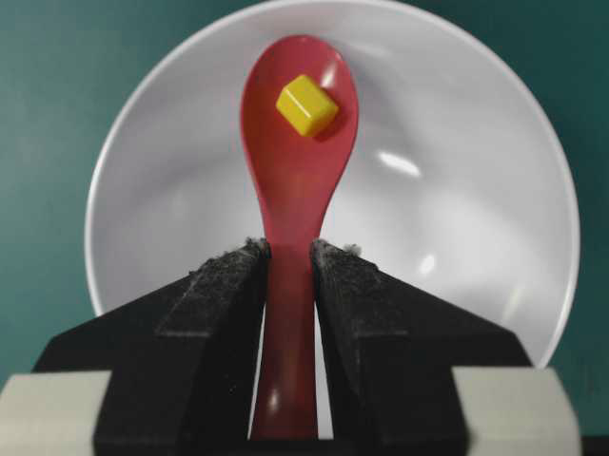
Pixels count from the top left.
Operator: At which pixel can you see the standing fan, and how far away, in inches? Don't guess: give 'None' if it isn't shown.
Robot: None
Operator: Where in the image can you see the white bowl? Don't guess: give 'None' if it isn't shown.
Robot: (458, 219)
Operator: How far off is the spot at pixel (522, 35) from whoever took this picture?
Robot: About 9.8 inches
